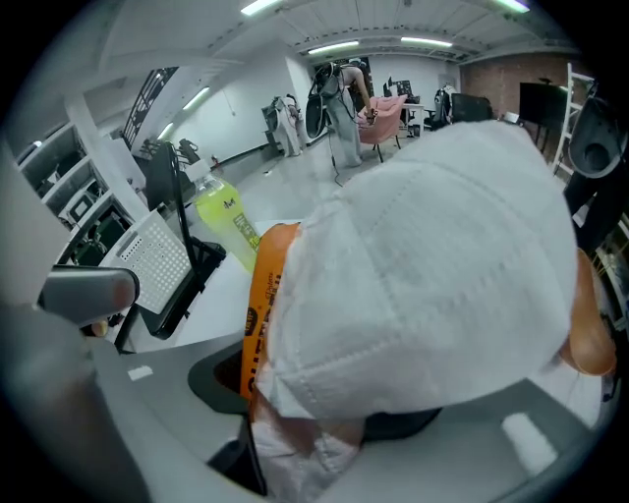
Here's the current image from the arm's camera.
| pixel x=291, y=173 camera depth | 2.051 m |
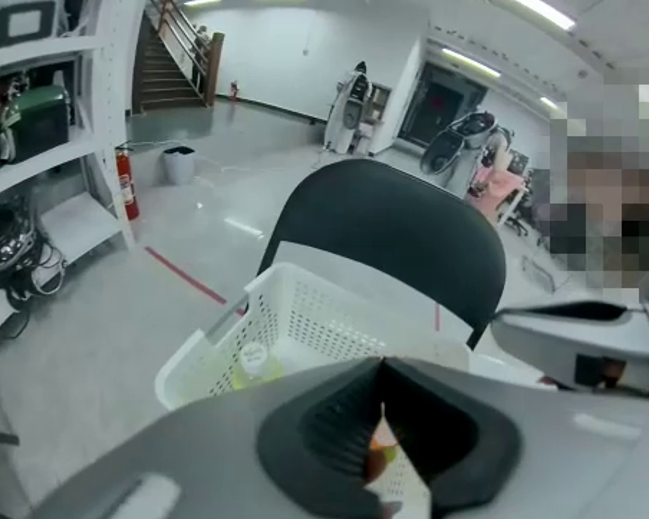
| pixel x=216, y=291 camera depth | 1.021 m |
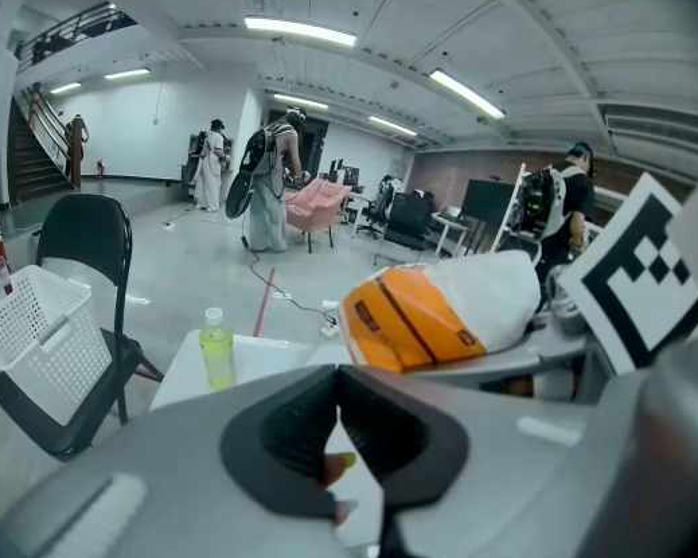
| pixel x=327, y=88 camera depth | 3.249 m |
